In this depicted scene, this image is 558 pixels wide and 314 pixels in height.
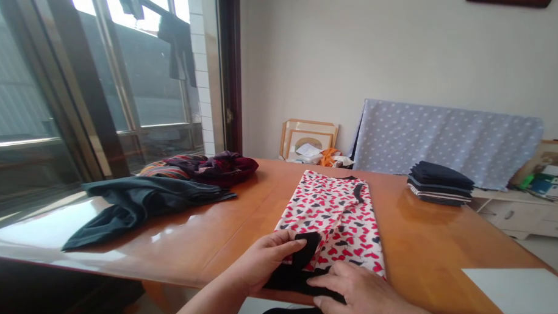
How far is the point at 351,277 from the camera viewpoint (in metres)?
0.264

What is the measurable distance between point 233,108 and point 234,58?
0.418 meters

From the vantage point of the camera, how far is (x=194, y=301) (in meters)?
0.265

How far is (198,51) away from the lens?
1.509 metres

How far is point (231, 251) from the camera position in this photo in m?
0.420

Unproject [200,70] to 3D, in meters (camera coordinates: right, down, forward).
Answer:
(-0.515, -0.790, 1.571)

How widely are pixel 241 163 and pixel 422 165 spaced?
73.3 centimetres

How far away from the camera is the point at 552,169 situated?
123.6 centimetres

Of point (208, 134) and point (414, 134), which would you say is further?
point (208, 134)

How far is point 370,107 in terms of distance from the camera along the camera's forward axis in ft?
4.184

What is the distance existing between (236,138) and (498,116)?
2005 mm

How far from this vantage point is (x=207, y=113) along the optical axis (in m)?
1.677

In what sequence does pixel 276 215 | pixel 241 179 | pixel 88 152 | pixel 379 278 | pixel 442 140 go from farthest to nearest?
pixel 442 140 → pixel 88 152 → pixel 241 179 → pixel 276 215 → pixel 379 278

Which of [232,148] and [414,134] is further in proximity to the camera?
[232,148]

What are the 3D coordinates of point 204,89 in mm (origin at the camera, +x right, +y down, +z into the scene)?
(-507, -643, 1615)

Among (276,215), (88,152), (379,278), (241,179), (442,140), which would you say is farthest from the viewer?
(442,140)

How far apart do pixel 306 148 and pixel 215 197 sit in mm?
1180

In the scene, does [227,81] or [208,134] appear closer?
[227,81]

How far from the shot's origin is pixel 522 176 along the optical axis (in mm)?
1287

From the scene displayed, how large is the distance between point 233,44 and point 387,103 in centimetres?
114.0

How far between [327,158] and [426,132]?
0.804 m

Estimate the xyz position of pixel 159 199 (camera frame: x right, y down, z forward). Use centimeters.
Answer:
(-29.0, 14.6, 56.2)

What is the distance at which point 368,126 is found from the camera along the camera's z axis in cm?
133.4
